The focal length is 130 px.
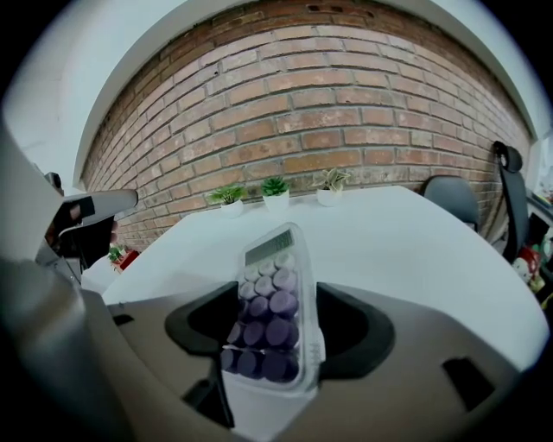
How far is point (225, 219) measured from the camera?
1.152ft

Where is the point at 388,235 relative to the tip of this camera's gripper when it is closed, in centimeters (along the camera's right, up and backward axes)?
(19.2, 2.7, -7.0)

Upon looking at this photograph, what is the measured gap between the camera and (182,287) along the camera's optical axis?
6.36 inches

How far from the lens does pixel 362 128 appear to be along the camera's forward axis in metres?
0.273

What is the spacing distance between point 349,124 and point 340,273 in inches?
14.38

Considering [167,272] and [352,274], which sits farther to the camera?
[167,272]

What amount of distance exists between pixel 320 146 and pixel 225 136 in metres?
0.275

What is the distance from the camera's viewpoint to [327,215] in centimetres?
26.7

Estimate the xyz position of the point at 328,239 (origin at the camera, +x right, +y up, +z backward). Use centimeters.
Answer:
(8.6, -3.3, -20.5)

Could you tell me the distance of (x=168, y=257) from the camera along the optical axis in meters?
0.241

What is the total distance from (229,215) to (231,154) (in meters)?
0.186

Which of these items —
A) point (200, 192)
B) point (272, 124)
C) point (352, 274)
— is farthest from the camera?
point (200, 192)

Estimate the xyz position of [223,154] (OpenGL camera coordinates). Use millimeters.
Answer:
(-161, 200, -356)

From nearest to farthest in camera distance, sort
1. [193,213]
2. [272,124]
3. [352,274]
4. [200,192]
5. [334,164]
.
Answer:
[352,274] < [272,124] < [334,164] < [200,192] < [193,213]

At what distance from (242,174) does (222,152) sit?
0.306 ft

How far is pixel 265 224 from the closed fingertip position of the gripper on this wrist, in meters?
0.183

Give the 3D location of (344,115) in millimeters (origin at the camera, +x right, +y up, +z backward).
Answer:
(179, 276, -266)

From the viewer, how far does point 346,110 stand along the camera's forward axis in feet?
0.846

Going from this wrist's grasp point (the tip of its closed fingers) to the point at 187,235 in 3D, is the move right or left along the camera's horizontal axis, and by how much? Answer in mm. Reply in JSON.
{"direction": "left", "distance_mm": 239}

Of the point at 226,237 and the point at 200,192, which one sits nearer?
the point at 226,237

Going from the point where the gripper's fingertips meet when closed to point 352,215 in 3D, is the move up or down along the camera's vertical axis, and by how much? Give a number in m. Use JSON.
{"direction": "up", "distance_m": 0.062}

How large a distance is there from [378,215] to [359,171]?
0.566 ft

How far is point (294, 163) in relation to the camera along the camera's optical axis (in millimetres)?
350

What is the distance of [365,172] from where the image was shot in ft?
1.082

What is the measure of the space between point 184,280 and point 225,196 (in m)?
0.212

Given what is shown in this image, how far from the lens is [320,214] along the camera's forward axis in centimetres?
27.7

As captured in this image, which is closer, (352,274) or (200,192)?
(352,274)
